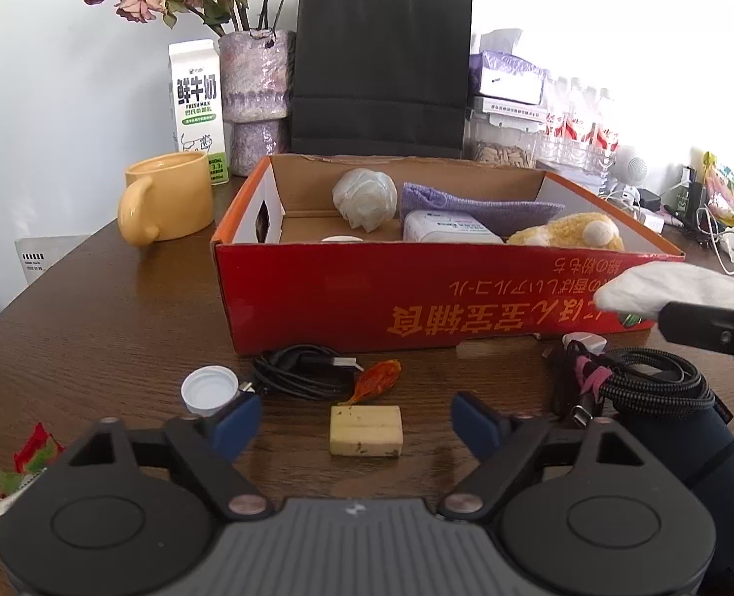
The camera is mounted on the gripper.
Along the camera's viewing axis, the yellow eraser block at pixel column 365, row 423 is 15.2 cm out.
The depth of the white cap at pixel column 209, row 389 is 16.5 cm.
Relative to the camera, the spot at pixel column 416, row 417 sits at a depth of 17.1 cm.
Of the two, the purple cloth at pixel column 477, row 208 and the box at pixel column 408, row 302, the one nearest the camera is the box.
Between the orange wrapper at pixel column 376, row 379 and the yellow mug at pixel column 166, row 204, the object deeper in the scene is the yellow mug.
